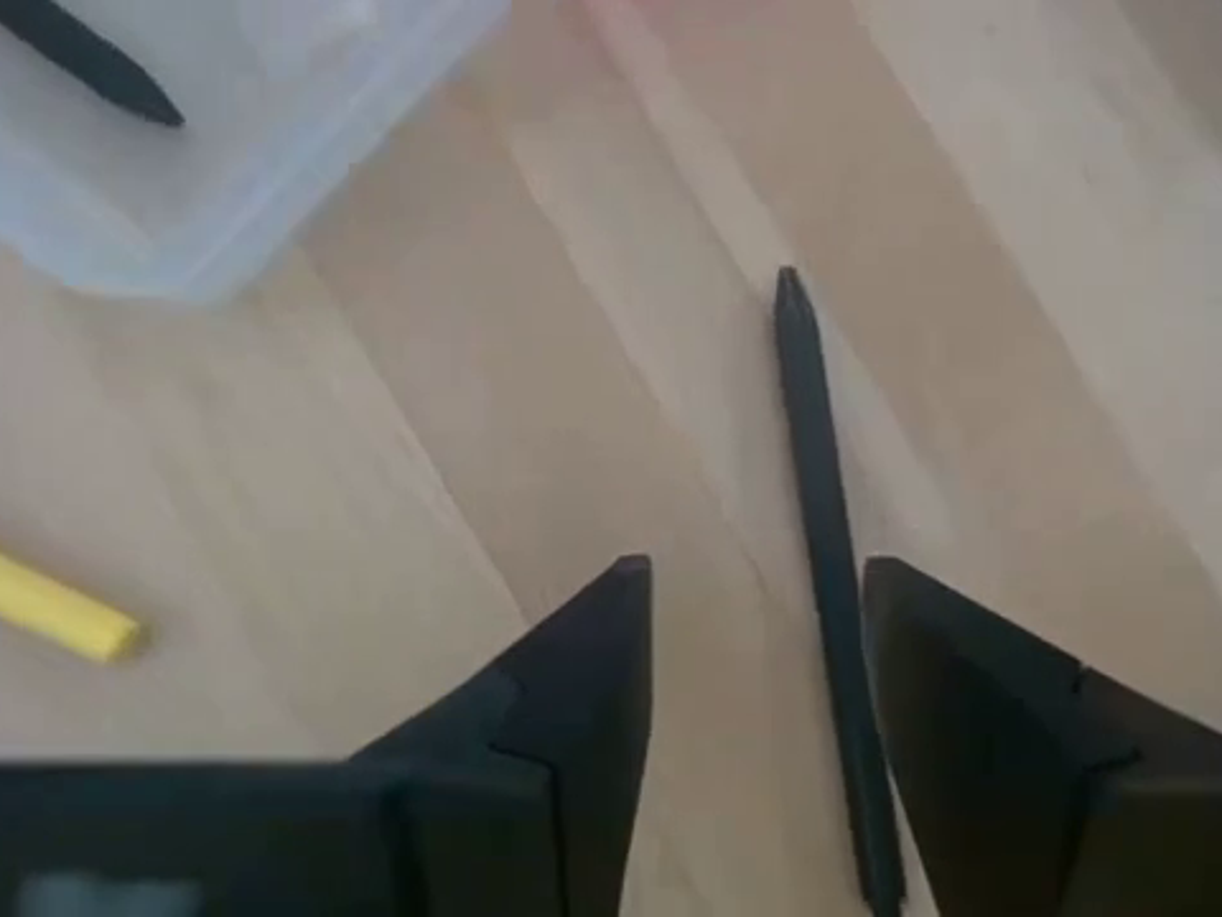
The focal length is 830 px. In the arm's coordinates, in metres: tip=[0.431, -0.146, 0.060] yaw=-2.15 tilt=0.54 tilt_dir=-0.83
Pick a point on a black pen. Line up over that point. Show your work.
Black pen: at (828, 561)
Going straight down, the gripper lands at: (676, 590)
Gap right in the picture ≈ 0.034 m
Gap up in the picture ≈ 0.007 m
Picture right, in the arm's axes = (cos(yaw), sin(yaw)) = (cos(-2.15), sin(-2.15)) = (-0.547, -0.837)
Picture up, in the arm's axes = (-sin(yaw), cos(yaw)) = (0.837, -0.547)
Move = gap right × picture right + gap up × picture up = 0.034 × (-0.547, -0.837) + 0.007 × (0.837, -0.547) = (-0.013, -0.032) m
New position = tip + move = (0.431, -0.146) + (-0.013, -0.032) = (0.418, -0.178) m
Distance to move = √((-0.013)² + (-0.032)²) = 0.035 m
Lined up to begin with (within 0.02 m)? 0.035 ≥ 0.02, so no
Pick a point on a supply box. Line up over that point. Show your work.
Supply box: at (194, 154)
Going straight down, the gripper lands at: (676, 590)
Gap right in the picture ≈ -0.100 m
Gap up in the picture ≈ 0.087 m
Picture right, in the arm's axes = (cos(yaw), sin(yaw)) = (cos(-2.15), sin(-2.15)) = (-0.547, -0.837)
Picture up, in the arm's axes = (-sin(yaw), cos(yaw)) = (0.837, -0.547)
Move = gap right × picture right + gap up × picture up = -0.100 × (-0.547, -0.837) + 0.087 × (0.837, -0.547) = (0.128, 0.036) m
New position = tip + move = (0.431, -0.146) + (0.128, 0.036) = (0.559, -0.110) m
Distance to move = √(0.128² + 0.036²) = 0.133 m
Lined up to begin with (within 0.02 m)? 0.133 ≥ 0.02, so no
